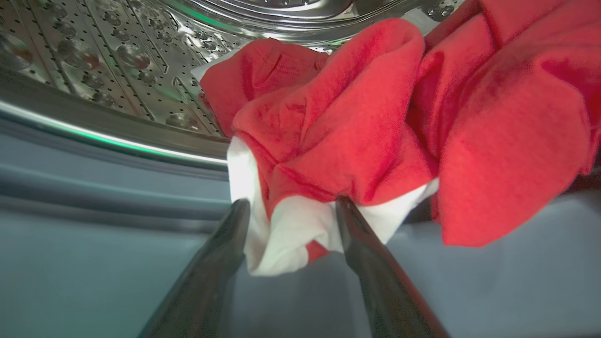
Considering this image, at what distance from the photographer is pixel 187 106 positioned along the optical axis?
0.21m

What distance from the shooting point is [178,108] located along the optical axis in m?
0.20

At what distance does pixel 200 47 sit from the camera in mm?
250

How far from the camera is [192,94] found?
0.707 ft

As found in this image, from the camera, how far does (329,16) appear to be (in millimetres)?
305

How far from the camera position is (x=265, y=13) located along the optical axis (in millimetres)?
293

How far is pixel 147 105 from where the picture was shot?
0.19 m

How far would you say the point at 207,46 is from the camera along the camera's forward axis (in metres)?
0.26

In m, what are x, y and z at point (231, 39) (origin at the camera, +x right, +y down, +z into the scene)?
(-0.085, -0.174, 0.276)

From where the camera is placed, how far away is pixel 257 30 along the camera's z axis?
295 mm
